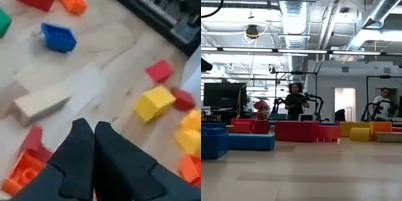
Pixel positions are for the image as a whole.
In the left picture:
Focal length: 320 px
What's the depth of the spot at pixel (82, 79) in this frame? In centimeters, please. It's roughly 42.9cm from the lens.
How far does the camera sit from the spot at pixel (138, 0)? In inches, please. I'd say 30.9in.
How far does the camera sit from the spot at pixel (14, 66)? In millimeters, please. Roughly 365mm from the viewpoint.
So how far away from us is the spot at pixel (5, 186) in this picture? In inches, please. Roughly 9.1in.
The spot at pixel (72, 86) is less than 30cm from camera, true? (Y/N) N.
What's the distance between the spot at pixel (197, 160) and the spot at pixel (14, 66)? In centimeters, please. ~24.8cm
